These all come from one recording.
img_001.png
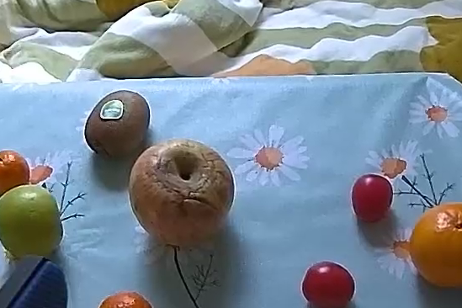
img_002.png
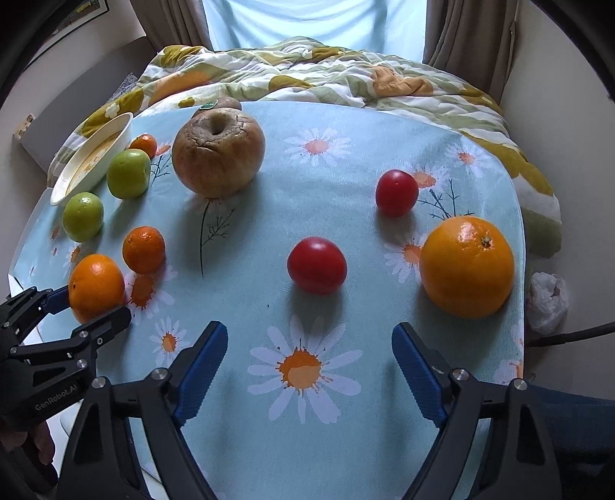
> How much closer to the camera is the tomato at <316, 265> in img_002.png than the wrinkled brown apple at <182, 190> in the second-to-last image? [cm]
19.7 centimetres.
